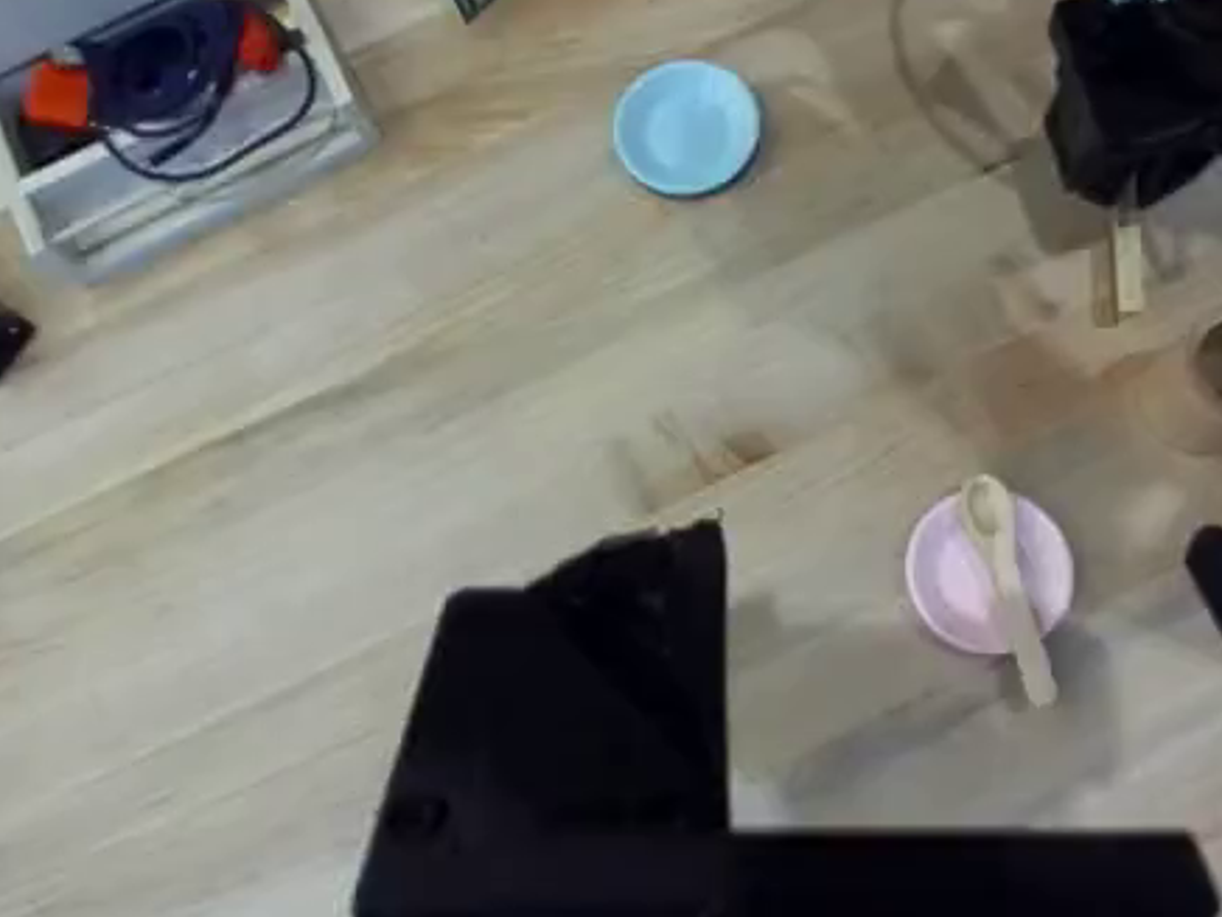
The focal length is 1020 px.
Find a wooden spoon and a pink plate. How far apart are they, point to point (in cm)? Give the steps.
Wooden spoon: pixel (990, 508), depth ≈ 49.0 cm
Pink plate: pixel (945, 570), depth ≈ 49.5 cm
Gap in the image plane ≈ 3.6 cm
Depth gap = 49.5 - 49.0 = 0.5 cm
Distance = √(gap in the image plane² + depth gap²) = √(3.6² + 0.5²) = 3.6 cm
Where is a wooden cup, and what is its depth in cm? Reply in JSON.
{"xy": [1220, 382], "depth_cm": 49.1}
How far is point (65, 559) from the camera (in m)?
0.531
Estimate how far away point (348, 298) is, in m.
0.552
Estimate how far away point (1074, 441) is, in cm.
50.9
